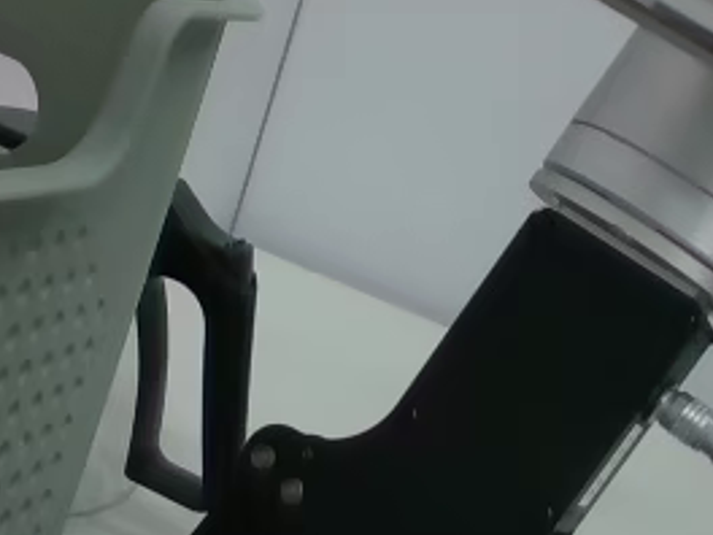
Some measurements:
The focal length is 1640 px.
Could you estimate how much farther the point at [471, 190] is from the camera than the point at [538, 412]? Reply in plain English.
Depth-wise, the point at [471, 190] exceeds the point at [538, 412] by 64.5 centimeters.
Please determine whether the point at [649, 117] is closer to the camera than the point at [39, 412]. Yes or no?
Yes.
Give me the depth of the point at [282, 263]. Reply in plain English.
The z-distance from the camera to the point at [282, 263] is 99.0 centimeters.
